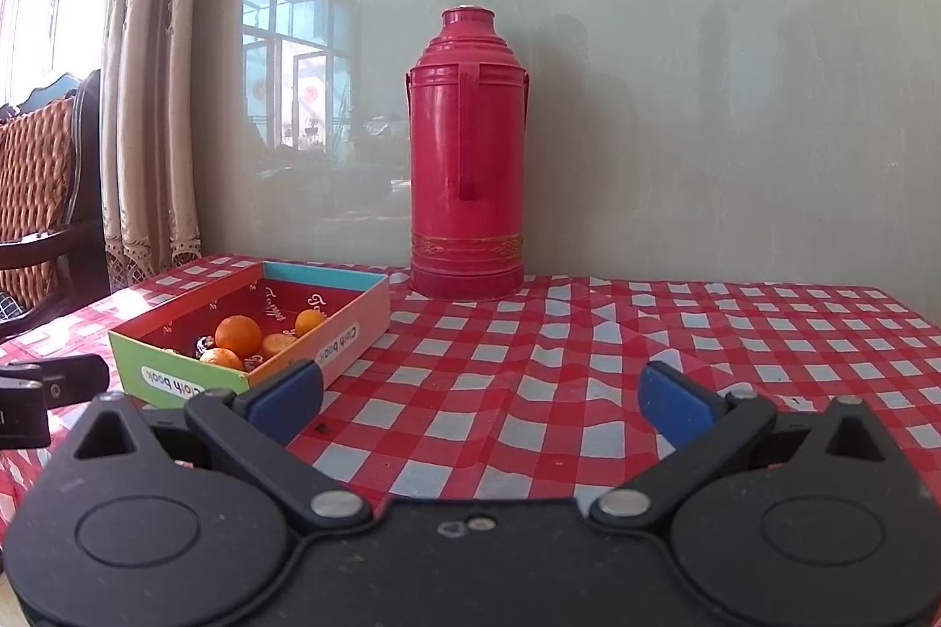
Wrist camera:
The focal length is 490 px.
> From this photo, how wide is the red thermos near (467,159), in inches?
The span of the red thermos near (467,159) from edge to edge is 5.6 in.
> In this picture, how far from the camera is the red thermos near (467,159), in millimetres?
The red thermos near (467,159) is at a depth of 543 mm.
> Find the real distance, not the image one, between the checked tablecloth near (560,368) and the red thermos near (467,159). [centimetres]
As the crow flies, the checked tablecloth near (560,368) to the red thermos near (467,159) is 25.6 cm.
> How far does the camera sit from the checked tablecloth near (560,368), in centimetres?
Along the camera's viewing axis, the checked tablecloth near (560,368) is 41.7 cm out.
